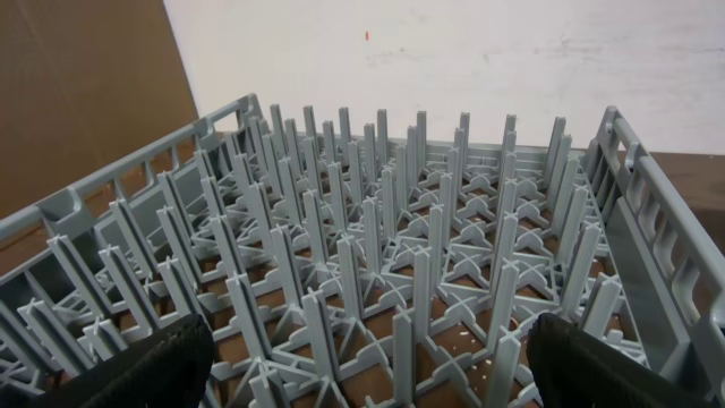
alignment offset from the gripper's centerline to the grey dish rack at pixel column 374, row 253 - right 0.8 centimeters, then down 10.2 centimeters
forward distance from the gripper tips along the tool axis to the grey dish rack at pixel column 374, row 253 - 19.1 centimeters
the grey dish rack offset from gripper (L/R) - right 0.8 centimeters
